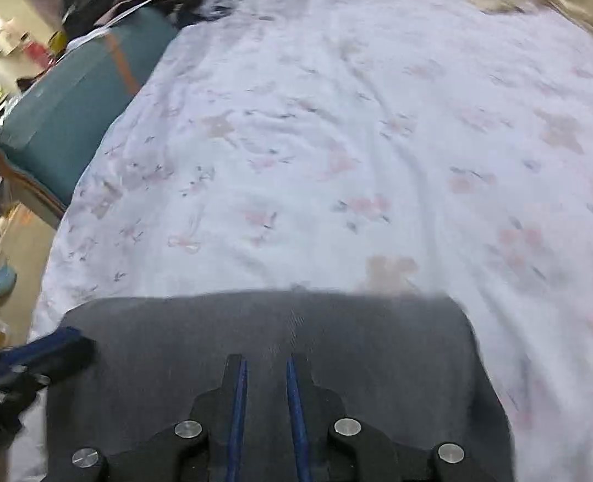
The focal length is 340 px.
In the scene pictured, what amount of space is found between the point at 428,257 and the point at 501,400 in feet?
0.387

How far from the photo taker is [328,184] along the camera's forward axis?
0.330 m

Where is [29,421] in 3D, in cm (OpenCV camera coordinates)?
(-30.8, 20.2, 25.9)

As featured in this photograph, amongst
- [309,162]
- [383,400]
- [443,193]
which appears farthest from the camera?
[309,162]

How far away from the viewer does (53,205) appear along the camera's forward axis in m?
0.470

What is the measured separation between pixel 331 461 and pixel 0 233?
287.9 cm

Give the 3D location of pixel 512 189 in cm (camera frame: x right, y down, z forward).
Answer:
(18.2, -4.8, 24.1)

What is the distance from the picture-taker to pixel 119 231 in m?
0.414

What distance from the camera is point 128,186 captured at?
470mm

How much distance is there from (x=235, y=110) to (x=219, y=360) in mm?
406

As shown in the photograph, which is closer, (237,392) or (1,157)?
(237,392)

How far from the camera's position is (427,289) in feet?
0.749

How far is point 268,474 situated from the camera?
120mm

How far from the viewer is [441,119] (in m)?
0.317

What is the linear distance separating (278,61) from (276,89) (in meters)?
0.114

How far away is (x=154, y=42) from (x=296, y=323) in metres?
1.052

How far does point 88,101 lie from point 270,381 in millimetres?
687

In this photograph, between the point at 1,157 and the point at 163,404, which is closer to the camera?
the point at 163,404

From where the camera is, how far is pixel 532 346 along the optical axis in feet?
0.572

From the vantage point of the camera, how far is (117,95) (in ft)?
2.169

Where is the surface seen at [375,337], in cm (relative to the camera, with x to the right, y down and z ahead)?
(3.7, 4.4, 14.9)

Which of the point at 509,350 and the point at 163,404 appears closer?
the point at 163,404

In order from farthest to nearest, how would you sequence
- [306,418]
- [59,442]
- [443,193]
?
[443,193], [59,442], [306,418]
